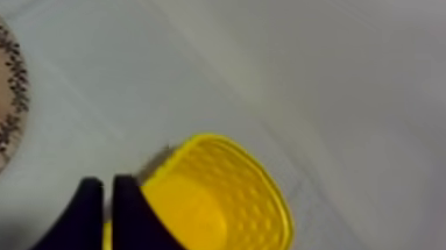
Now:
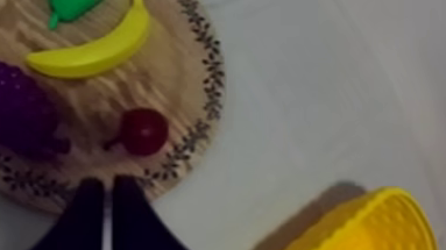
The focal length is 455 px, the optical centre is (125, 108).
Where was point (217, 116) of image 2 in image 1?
[25, 109]
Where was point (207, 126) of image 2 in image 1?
[17, 118]
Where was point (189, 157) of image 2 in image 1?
[5, 149]
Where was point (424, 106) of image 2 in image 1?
[241, 62]
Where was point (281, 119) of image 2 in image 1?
[91, 101]
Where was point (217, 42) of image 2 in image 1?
[16, 45]
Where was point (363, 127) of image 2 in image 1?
[181, 94]
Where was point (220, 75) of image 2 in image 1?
[23, 72]
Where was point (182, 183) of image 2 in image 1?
[3, 172]
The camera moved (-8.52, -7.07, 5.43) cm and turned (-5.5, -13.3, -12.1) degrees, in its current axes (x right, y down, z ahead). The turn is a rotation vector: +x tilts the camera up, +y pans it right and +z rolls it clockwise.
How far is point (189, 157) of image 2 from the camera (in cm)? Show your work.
Match in image 1: (5, 149)
Lens distortion: too large to triangulate
Depth ≈ 46.3 cm
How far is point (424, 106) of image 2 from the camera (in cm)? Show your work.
Match in image 1: (241, 62)
Lens distortion: too large to triangulate
Depth ≈ 52.7 cm
